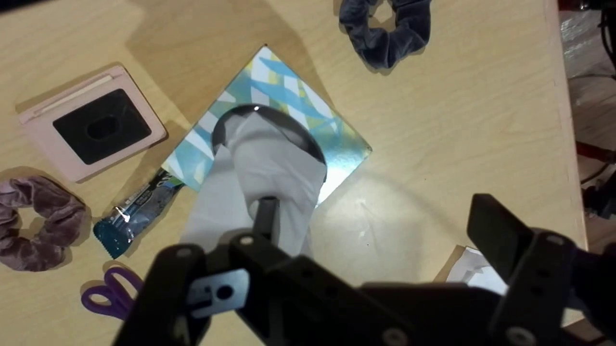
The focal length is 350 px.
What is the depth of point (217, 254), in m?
0.116
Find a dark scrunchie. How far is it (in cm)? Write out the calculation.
Location: (381, 47)
Endpoints: (348, 34), (429, 34)
Size in the image = 429 - 348 = 81 px
Real size ≈ 8.2 cm
Distance = focal length * real size / size in the image = 350 * 8.2 / 81 = 35.4 cm
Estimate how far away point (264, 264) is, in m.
0.101
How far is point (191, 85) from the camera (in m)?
0.355
